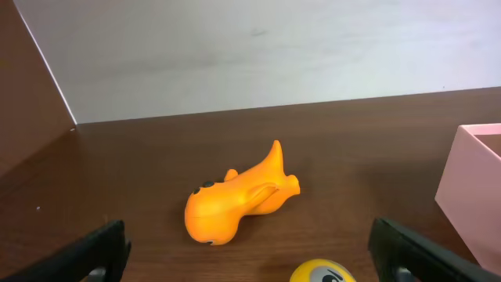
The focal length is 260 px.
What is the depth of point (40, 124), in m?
0.599
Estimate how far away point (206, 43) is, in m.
0.566
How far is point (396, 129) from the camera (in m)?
0.462
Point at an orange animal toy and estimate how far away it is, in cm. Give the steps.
Pixel: (238, 201)
Edges: (187, 231), (283, 171)
Apparent size = √((283 − 187)² + (231 − 171)²) = 113 px
True size ≈ 12.9 cm
Depth = focal length × true size / apparent size = 260 × 12.9 / 113 = 29.7 cm
